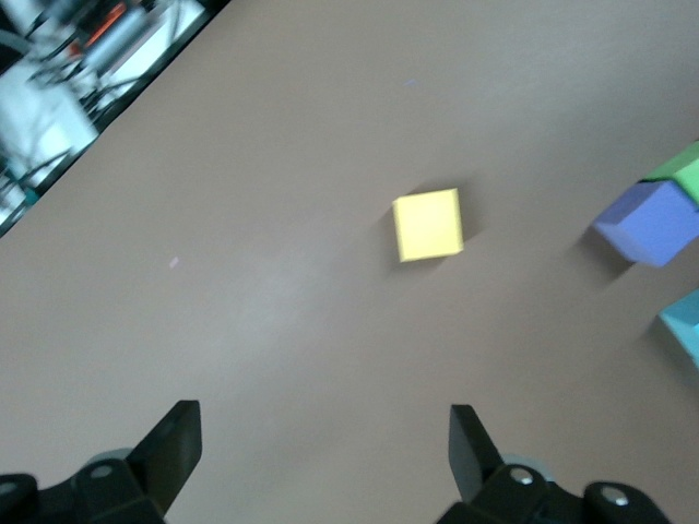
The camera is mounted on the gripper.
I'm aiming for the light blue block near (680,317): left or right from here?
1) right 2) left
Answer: 1
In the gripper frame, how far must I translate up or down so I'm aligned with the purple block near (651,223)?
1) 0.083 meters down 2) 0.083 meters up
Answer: 2
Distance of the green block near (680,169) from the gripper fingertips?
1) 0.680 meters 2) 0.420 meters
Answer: 2
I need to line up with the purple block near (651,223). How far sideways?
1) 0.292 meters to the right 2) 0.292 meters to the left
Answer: 1
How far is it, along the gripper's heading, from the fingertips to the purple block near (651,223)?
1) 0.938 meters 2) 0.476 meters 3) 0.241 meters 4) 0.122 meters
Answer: 3
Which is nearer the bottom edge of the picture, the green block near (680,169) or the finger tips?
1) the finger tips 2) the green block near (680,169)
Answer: 1
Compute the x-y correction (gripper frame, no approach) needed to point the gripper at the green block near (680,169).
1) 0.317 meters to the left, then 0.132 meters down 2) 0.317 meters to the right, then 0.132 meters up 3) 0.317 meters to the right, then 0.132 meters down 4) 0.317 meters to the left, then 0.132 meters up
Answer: 2
